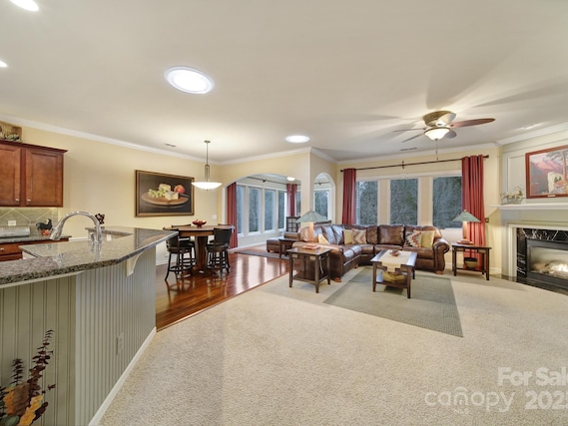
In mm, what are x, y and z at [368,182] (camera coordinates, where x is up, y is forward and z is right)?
(870, 6683, 2355)

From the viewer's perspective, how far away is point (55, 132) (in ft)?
13.0

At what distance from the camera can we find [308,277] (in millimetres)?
4292

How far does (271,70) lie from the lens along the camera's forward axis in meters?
2.35

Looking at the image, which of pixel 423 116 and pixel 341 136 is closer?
pixel 423 116

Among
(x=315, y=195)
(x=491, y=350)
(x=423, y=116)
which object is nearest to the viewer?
(x=491, y=350)

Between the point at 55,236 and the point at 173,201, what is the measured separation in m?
4.52

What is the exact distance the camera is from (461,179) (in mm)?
5460

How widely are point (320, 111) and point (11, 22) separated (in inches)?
118

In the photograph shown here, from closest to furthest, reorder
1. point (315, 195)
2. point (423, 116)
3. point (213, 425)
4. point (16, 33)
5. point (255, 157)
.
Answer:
1. point (213, 425)
2. point (16, 33)
3. point (423, 116)
4. point (255, 157)
5. point (315, 195)

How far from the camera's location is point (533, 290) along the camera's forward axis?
3.92 m

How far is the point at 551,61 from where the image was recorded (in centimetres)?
223

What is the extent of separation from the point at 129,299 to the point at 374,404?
2.00m

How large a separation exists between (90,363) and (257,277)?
333 centimetres

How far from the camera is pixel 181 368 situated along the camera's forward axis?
1.99 meters

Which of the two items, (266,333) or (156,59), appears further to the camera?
(266,333)

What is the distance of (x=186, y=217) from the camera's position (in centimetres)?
615

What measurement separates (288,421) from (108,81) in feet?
11.5

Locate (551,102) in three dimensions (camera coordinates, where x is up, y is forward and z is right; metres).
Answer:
(1.44, 3.14, 3.46)

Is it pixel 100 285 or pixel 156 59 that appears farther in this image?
pixel 156 59

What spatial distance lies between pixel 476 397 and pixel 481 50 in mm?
2744

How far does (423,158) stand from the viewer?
230 inches

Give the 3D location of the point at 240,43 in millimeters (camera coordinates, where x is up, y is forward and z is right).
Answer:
(1403, 1967, -364)
